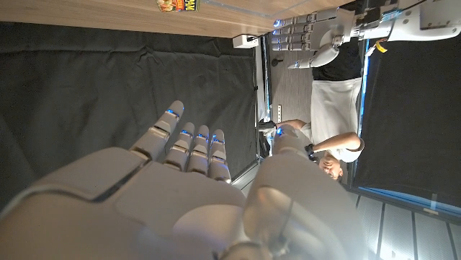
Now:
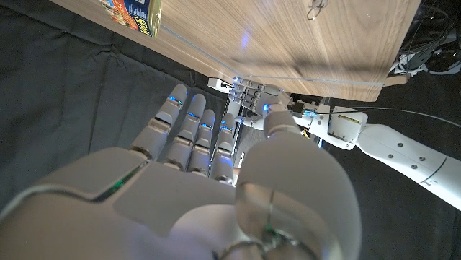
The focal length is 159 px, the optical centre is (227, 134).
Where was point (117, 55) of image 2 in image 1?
[152, 54]
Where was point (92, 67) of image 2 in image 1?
[140, 74]
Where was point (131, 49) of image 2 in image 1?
[160, 42]
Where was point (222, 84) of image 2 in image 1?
[247, 39]
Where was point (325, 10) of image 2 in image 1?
out of view
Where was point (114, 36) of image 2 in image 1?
[144, 36]
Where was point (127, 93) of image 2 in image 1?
[171, 86]
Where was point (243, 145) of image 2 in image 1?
[277, 97]
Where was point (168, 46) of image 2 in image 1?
[194, 21]
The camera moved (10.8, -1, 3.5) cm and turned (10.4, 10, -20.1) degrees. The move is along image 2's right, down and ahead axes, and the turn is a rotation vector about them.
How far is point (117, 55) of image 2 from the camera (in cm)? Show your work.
Match in image 1: (152, 54)
Lens distortion: small, but non-square pixels can throw off triangulation
Depth by eye ≈ 60.5 cm
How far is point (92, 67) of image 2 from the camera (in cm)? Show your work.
Match in image 1: (140, 74)
Lens distortion: small, but non-square pixels can throw off triangulation
Depth by eye ≈ 55.9 cm
